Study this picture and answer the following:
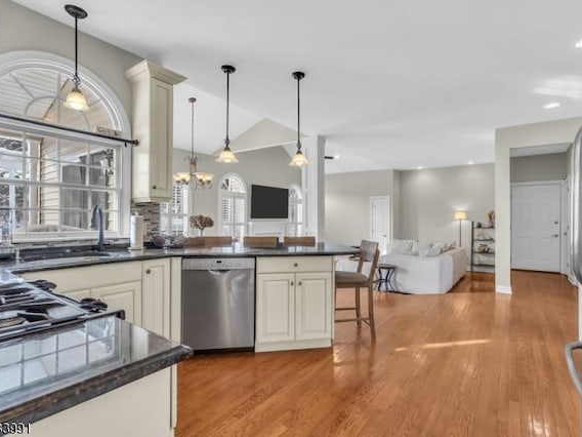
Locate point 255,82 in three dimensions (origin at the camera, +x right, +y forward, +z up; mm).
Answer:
(-401, 3718, 1568)

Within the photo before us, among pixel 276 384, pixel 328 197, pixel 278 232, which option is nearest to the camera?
pixel 276 384

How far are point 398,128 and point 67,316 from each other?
5.31m

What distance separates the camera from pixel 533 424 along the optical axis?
1.79m

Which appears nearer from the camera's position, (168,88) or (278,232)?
(168,88)

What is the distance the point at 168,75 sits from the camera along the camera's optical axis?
312 cm

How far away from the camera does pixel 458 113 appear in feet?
14.7

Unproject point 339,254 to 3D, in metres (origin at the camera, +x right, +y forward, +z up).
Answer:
(0.43, 2.77, -0.32)

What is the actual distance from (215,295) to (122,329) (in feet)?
6.26

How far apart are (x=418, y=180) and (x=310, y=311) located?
7495 millimetres

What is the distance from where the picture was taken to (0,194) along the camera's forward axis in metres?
2.54

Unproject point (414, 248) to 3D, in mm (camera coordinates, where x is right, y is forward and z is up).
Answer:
(2310, 5870, -564)

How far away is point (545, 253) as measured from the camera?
21.8 ft

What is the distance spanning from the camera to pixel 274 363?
259cm

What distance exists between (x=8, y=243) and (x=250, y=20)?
7.96 ft

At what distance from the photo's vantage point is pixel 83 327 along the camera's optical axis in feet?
2.90

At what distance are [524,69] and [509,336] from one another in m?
2.72

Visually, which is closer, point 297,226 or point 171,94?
point 171,94

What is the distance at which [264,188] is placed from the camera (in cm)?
848

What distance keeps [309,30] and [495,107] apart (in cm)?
299

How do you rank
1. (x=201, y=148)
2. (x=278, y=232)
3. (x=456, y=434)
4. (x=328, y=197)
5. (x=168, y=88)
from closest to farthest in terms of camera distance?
(x=456, y=434) < (x=168, y=88) < (x=201, y=148) < (x=278, y=232) < (x=328, y=197)

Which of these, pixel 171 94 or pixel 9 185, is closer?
pixel 9 185

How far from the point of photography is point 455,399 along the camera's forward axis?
6.71 ft
